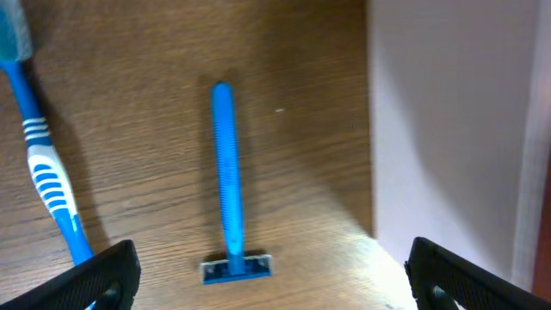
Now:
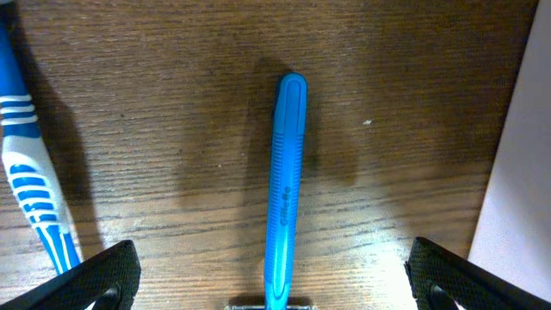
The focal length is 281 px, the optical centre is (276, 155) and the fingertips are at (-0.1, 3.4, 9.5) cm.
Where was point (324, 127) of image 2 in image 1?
[250, 117]
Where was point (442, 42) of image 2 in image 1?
[317, 52]
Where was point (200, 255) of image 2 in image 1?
[176, 224]
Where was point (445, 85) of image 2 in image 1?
[326, 79]
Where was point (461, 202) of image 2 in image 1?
[360, 160]
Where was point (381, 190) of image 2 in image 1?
[300, 158]
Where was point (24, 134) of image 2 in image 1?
[41, 144]
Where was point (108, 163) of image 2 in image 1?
[102, 161]
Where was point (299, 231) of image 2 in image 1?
[245, 198]
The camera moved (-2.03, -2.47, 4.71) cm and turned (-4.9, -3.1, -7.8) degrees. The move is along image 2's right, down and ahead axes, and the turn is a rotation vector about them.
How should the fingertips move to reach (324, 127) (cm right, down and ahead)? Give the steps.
Same point in image 1: (250, 117)
Lens distortion: small
Corrected for the turn = (250, 117) rotated by (4.9, 3.1, 7.8) degrees = (272, 90)
Parallax in x = 272 - 324 = -52 px
Pixels from centre = 272 - 276 = -4 px
Depth = (focal length * move right - pixels from centre * move ahead) / parallax = (281 * (-2.03) - (-4) * 4.71) / (-52) = (-570.43 - (-18.84)) / (-52) = -551.59 / (-52) = 10.6 cm
Right of the camera = (x - centre x) * depth / focal length = (324 - 276) * 10.6 / 281 = 1.8 cm
Down from the camera = (y - centre y) * depth / focal length = (127 - 155) * 10.6 / 281 = -1.1 cm
From the fingertips = (right, down, depth) - fingertips = (1.8, -1.1, 10.6) - (-0.1, 3.4, 9.5) = (1.9, -4.5, 1.1) cm
Is that point where the fingertips would close? no
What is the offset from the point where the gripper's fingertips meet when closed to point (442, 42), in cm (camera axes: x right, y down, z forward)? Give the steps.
Same point in image 1: (317, 52)
Lens distortion: small
Corrected for the turn = (317, 52) rotated by (4.9, 3.1, 7.8) degrees = (350, 31)
Parallax in x = 350 - 442 = -92 px
Pixels from centre = 350 - 276 = 74 px
Depth = (focal length * move right - pixels from centre * move ahead) / parallax = (281 * (-2.03) - 74 * 4.71) / (-92) = (-570.43 - 348.54) / (-92) = -918.97 / (-92) = 10.0 cm
Right of the camera = (x - centre x) * depth / focal length = (442 - 276) * 10.0 / 281 = 5.9 cm
Down from the camera = (y - centre y) * depth / focal length = (42 - 155) * 10.0 / 281 = -4.0 cm
From the fingertips = (right, down, depth) - fingertips = (5.9, -4.0, 10.0) - (-0.1, 3.4, 9.5) = (6.0, -7.4, 0.5) cm
Is that point where the fingertips would close? no
